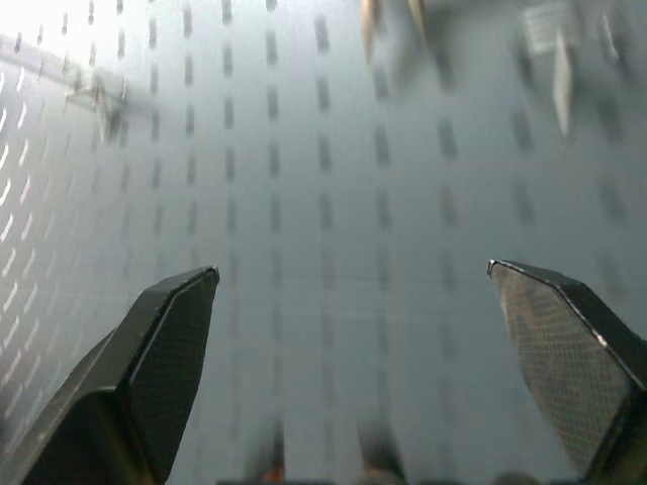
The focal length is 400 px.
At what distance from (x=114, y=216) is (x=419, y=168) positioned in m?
0.157

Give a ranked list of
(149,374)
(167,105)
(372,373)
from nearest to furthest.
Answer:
(149,374) → (372,373) → (167,105)

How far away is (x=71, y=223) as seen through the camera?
22.0cm

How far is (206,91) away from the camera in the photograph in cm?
19.7

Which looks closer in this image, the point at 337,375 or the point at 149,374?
the point at 149,374

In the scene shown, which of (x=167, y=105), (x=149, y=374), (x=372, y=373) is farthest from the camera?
(x=167, y=105)

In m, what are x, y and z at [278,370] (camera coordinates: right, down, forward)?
(-0.017, 0.056, 0.174)

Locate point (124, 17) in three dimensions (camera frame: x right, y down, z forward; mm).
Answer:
(-107, -126, 219)

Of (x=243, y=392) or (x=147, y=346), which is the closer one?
(x=147, y=346)

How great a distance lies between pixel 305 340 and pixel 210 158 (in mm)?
97

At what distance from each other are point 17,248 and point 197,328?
0.693 ft

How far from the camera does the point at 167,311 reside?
7.3cm

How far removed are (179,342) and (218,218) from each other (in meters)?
0.117

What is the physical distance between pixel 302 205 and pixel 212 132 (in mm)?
61

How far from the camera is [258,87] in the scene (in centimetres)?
18.7

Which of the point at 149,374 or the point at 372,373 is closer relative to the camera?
the point at 149,374

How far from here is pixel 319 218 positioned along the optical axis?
6.82 inches

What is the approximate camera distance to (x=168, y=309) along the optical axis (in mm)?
74

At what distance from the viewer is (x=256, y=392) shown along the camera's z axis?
0.577 feet

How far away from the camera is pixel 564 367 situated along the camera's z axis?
7.5cm

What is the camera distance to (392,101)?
0.542 ft

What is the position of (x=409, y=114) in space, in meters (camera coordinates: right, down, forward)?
(0.038, -0.052, 0.162)

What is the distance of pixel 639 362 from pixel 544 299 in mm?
21
